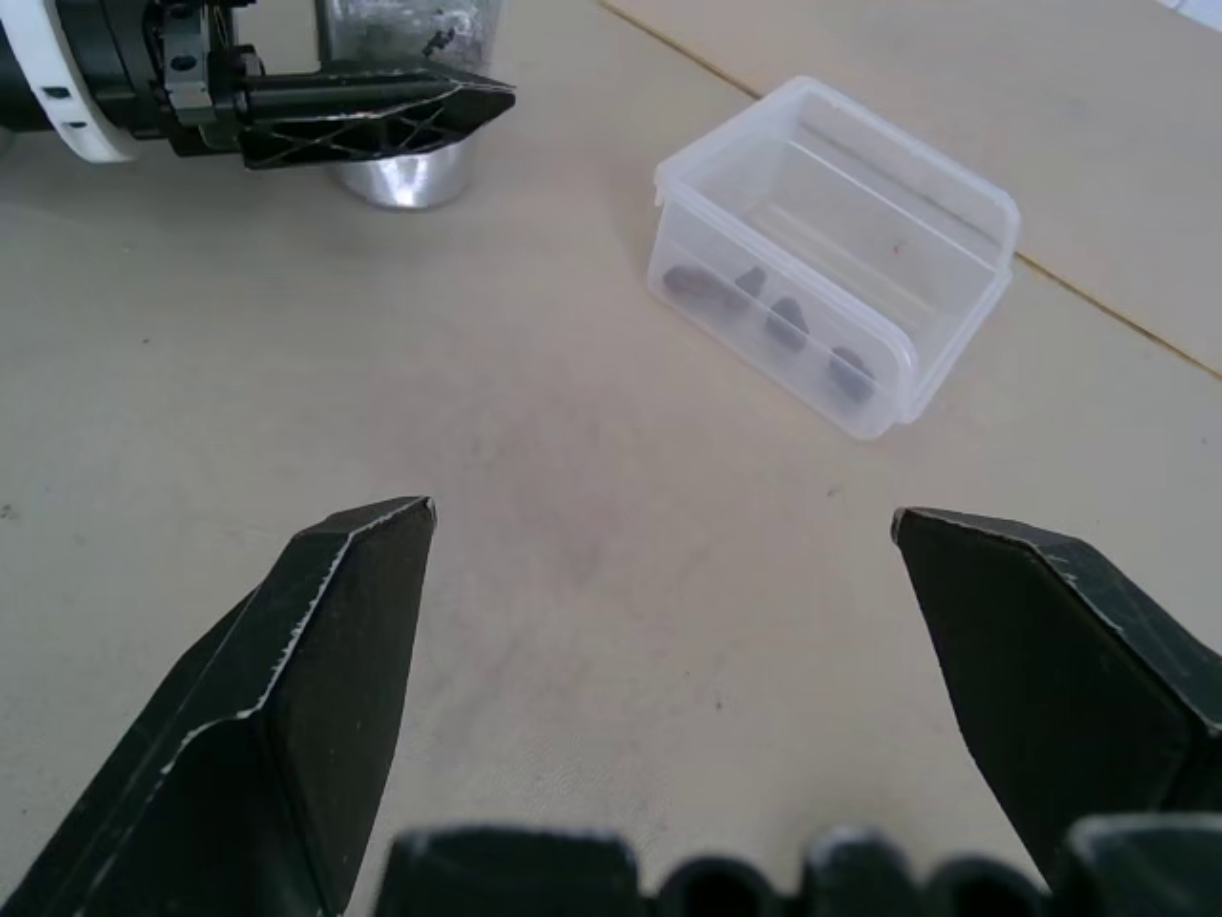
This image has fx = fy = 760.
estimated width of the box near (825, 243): 11 cm
